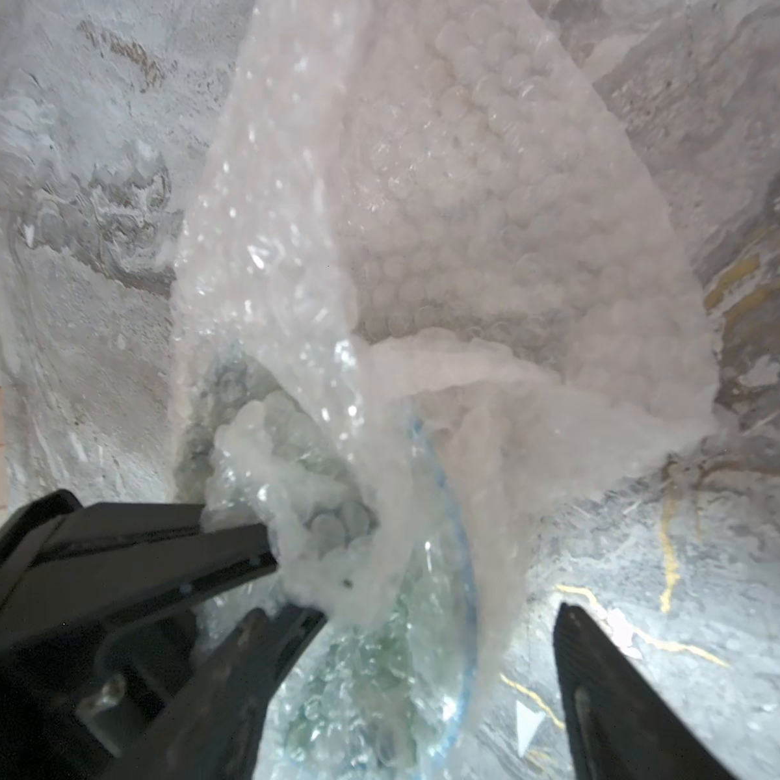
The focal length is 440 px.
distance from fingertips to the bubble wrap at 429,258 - 11.5 cm.
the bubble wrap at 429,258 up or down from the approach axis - Up.
